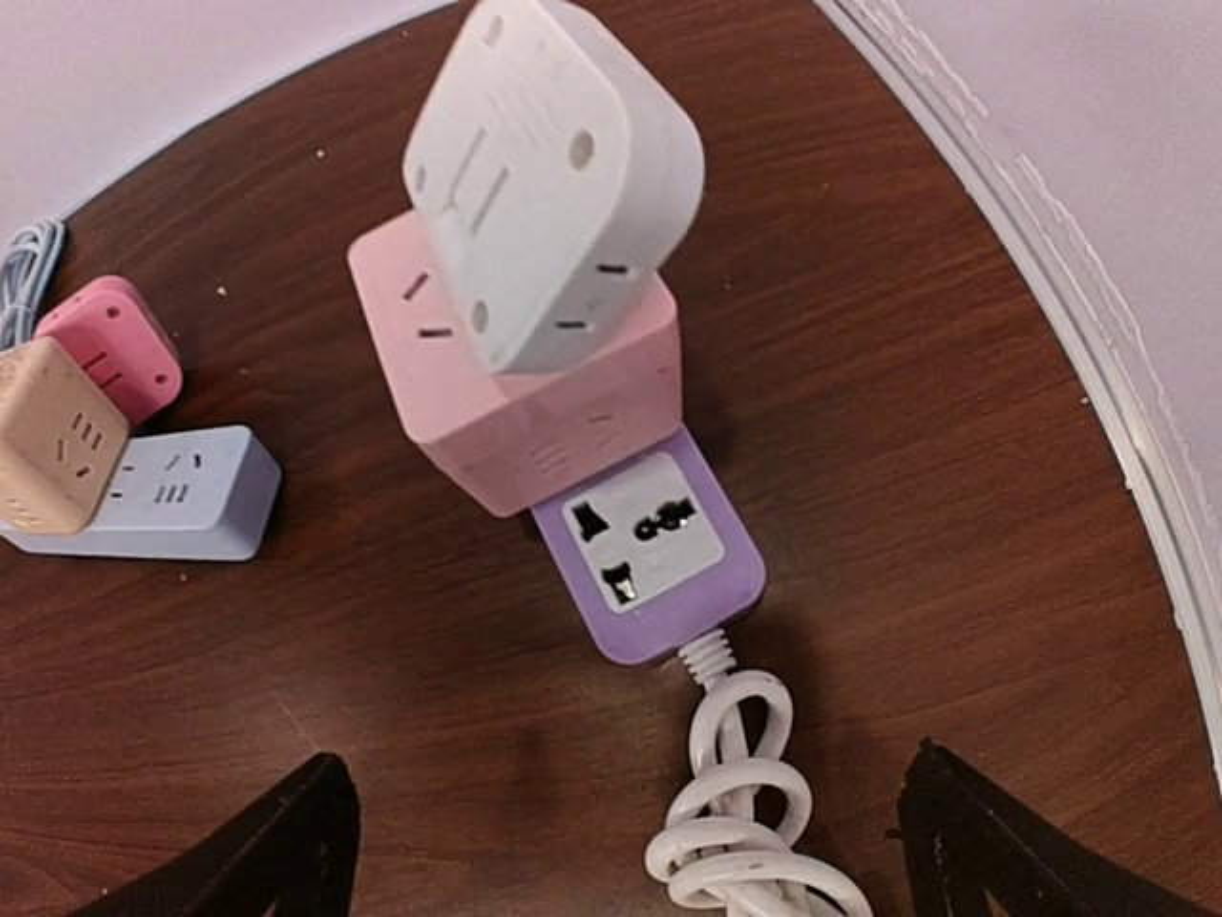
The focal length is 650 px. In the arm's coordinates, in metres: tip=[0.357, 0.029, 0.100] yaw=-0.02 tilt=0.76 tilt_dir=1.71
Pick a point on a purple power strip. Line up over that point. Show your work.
Purple power strip: pixel (659, 562)
Spot straight below the gripper: (679, 741)
Error right in the picture ≈ -0.002 m
Error up in the picture ≈ 0.050 m
Picture right, in the arm's axes = (cos(yaw), sin(yaw)) = (cos(-0.02), sin(-0.02)) = (1.000, -0.020)
Picture up, in the arm's axes = (-sin(yaw), cos(yaw)) = (0.020, 1.000)
Move = error right × picture right + error up × picture up = -0.002 × (1.000, -0.020) + 0.050 × (0.020, 1.000) = (-0.001, 0.050) m
New position = tip + move = (0.357, 0.029) + (-0.001, 0.050) = (0.356, 0.079) m
Distance to move = √((-0.001)² + 0.050²) = 0.050 m
Lined up before the move (within 0.02 m)? 0.050 ≥ 0.02, so no
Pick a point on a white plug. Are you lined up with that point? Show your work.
White plug: pixel (554, 163)
Spot straight below the gripper: (679, 741)
Error right in the picture ≈ -0.004 m
Error up in the picture ≈ 0.092 m
Picture right, in the arm's axes = (cos(yaw), sin(yaw)) = (cos(-0.02), sin(-0.02)) = (1.000, -0.020)
Picture up, in the arm's axes = (-sin(yaw), cos(yaw)) = (0.020, 1.000)
Move = error right × picture right + error up × picture up = -0.004 × (1.000, -0.020) + 0.092 × (0.020, 1.000) = (-0.002, 0.092) m
New position = tip + move = (0.357, 0.029) + (-0.002, 0.092) = (0.355, 0.121) m
Distance to move = √((-0.002)² + 0.092²) = 0.092 m
Lined up (within 0.02 m)? 0.092 ≥ 0.02, so no
